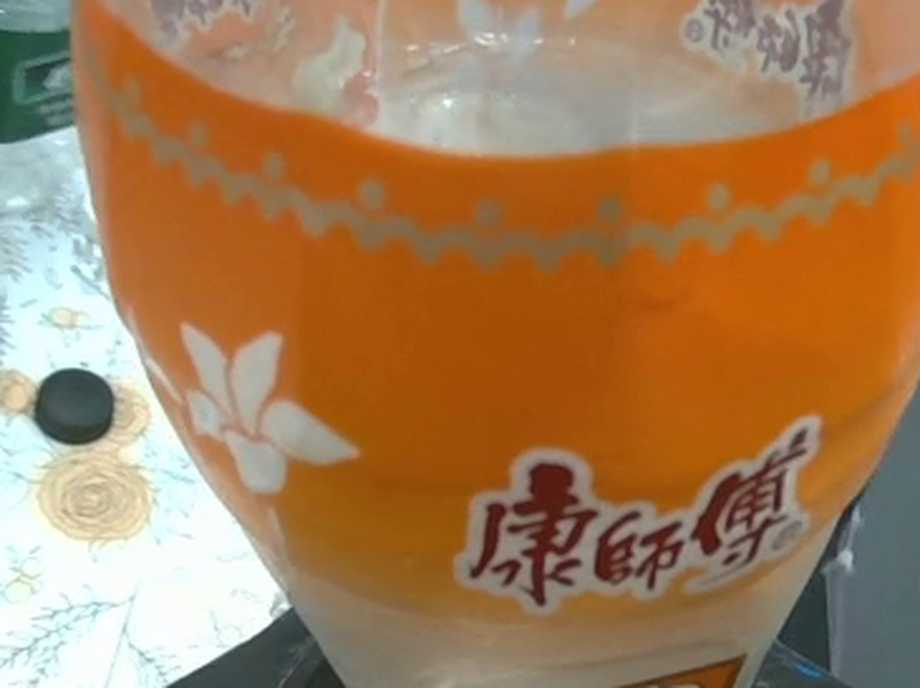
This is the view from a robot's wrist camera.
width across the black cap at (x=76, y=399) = 29 millimeters.
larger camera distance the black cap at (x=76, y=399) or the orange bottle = The black cap.
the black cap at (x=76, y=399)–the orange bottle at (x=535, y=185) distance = 395 millimeters.
